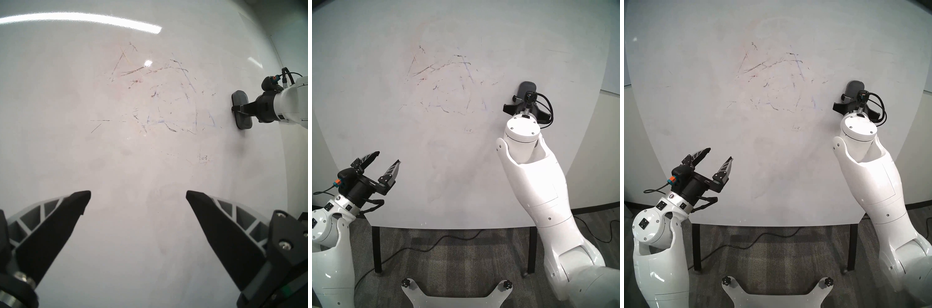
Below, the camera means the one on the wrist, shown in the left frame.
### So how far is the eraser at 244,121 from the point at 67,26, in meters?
0.538 meters

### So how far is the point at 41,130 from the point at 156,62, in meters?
0.294 meters

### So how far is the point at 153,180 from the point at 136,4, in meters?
0.465 meters

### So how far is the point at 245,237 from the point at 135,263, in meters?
0.281 meters

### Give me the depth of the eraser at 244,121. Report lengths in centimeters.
47.0 centimeters

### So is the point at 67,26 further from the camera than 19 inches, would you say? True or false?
false

